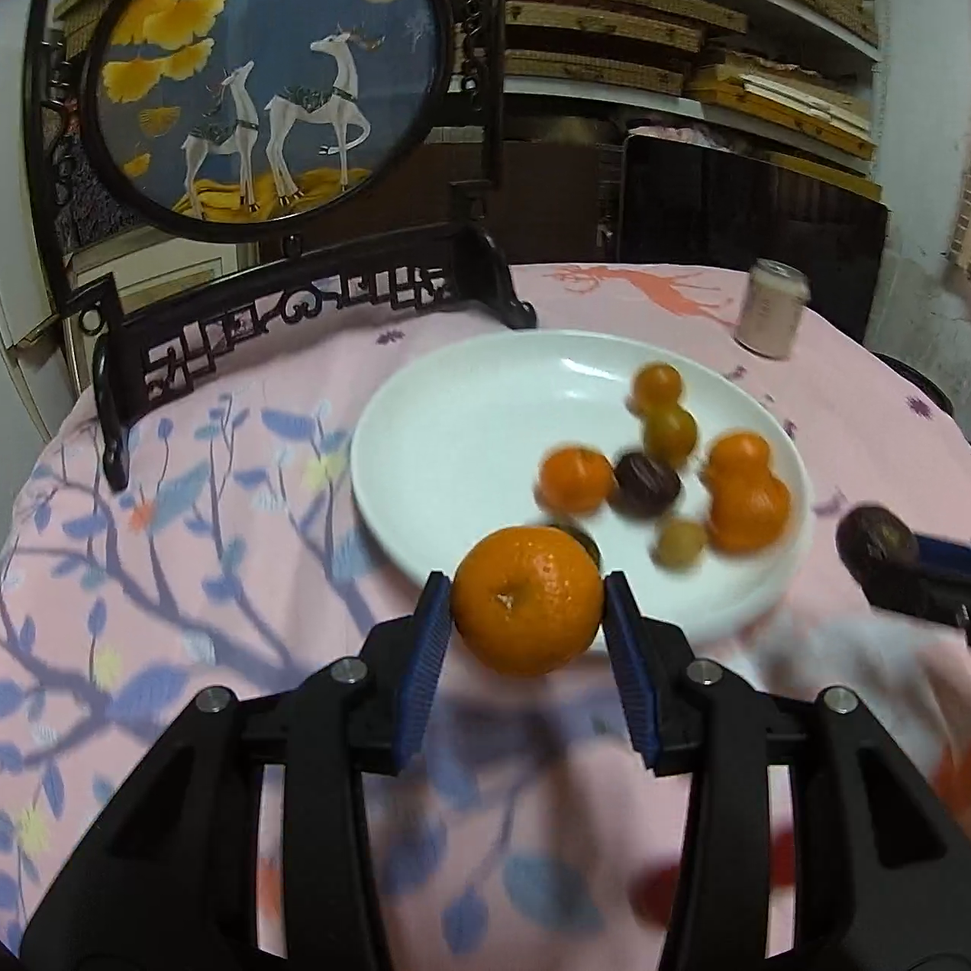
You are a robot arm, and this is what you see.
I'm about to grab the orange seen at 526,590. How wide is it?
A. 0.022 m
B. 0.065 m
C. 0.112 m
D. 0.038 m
D
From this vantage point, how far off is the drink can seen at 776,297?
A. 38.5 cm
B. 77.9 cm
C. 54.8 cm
A
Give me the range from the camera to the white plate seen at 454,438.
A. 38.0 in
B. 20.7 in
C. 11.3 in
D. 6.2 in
C
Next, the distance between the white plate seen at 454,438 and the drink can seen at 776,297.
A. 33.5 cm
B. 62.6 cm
A
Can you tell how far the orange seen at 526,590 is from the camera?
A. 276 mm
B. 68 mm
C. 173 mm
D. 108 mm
D
